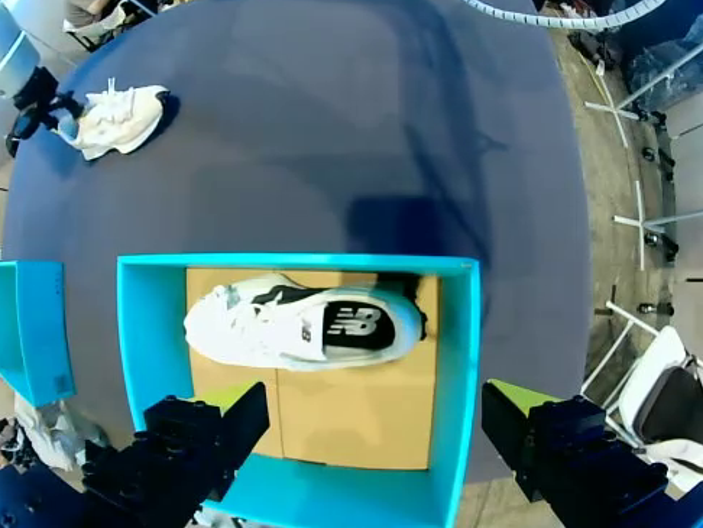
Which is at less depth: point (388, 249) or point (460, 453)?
Point (460, 453)
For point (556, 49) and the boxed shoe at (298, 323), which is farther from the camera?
Point (556, 49)
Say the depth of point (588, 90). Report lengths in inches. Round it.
Roughly 42 inches
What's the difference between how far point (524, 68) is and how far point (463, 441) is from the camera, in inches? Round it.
Roughly 6 inches
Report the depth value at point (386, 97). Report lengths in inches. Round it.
Roughly 15 inches
